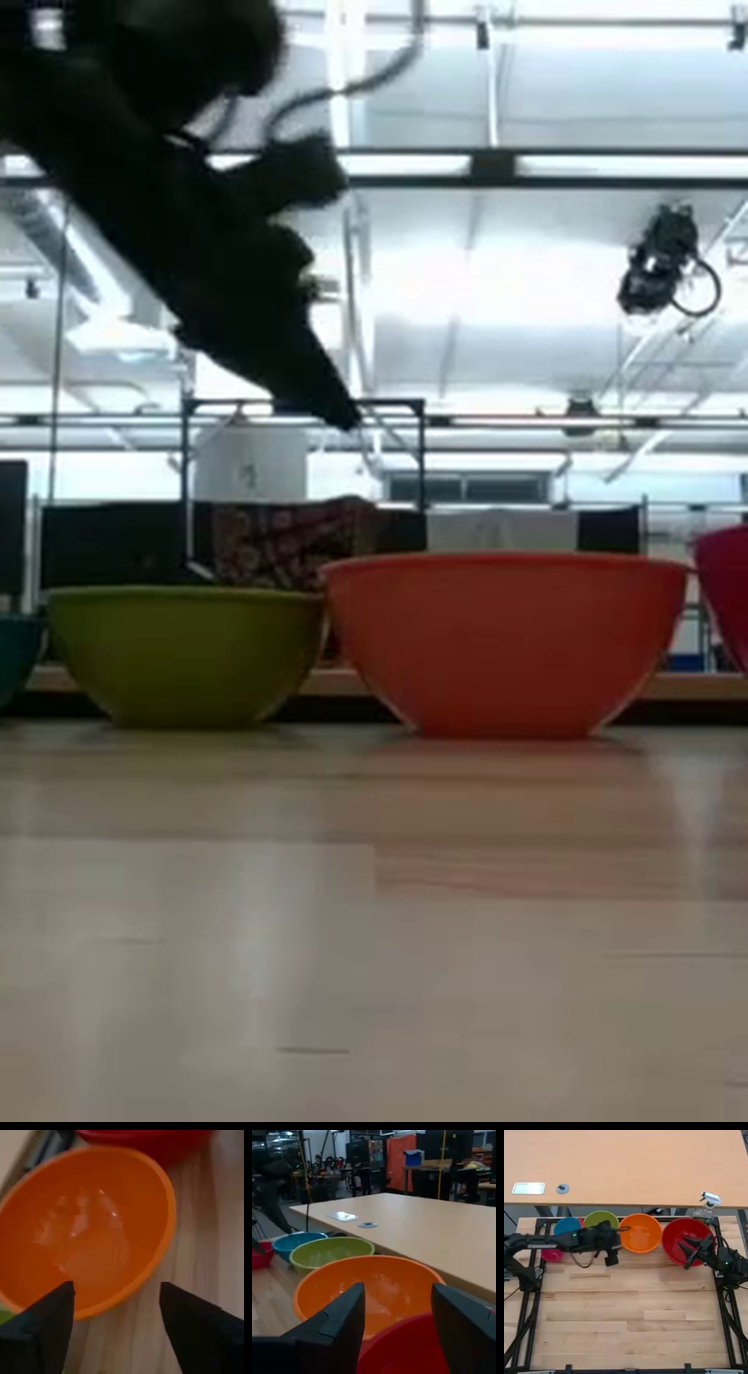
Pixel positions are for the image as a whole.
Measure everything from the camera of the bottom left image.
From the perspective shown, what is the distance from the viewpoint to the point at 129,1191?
0.27 m

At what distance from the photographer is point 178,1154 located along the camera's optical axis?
0.30m

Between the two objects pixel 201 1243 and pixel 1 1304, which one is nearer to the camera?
pixel 1 1304

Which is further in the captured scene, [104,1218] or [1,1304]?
[104,1218]

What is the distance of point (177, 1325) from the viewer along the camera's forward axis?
89 mm

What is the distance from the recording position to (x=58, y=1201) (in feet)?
0.96

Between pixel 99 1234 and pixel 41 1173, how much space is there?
108 millimetres

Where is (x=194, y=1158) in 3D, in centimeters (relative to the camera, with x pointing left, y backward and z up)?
(-10.8, -33.8, 13.9)

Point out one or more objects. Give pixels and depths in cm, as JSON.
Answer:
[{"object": "orange bowl", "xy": [81, 1231], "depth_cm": 30.6}]

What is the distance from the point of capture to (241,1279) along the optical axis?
0.25 metres

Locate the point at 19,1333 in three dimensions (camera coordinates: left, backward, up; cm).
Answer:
(2.7, -5.5, -2.1)

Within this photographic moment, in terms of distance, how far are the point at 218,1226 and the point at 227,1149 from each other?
130mm

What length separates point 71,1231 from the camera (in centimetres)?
30.4

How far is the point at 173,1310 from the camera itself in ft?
0.30

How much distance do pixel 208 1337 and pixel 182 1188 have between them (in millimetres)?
283

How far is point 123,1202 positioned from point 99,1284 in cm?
10.8

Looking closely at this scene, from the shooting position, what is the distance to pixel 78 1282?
11.05 inches

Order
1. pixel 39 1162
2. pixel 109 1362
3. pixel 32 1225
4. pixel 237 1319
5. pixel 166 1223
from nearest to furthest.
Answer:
pixel 237 1319
pixel 166 1223
pixel 109 1362
pixel 32 1225
pixel 39 1162
